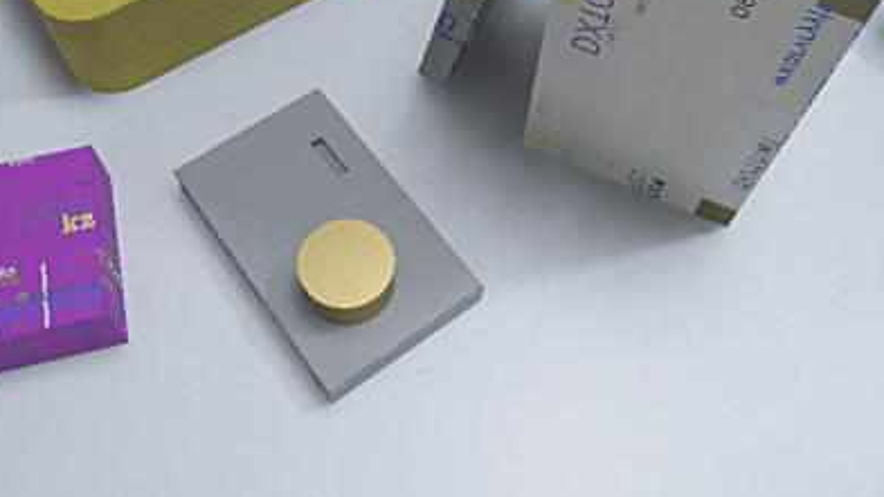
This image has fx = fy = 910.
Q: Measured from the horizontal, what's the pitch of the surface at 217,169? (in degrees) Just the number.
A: 0
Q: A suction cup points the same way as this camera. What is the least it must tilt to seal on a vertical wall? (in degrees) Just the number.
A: 65
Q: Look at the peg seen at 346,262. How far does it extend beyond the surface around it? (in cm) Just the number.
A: 1.3
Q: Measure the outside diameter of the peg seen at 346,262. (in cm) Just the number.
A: 2.6
